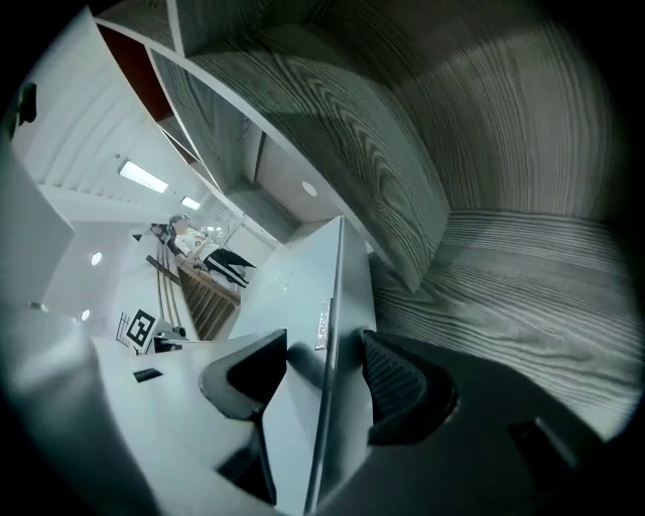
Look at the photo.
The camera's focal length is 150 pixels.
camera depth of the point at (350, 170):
89 mm
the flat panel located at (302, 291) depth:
131 mm
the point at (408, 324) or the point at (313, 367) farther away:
the point at (408, 324)
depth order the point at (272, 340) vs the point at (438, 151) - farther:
the point at (438, 151)
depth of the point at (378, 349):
73 mm
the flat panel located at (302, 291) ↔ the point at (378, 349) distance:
78 mm
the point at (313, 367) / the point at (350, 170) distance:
126 mm
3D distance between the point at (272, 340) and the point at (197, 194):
4702 mm
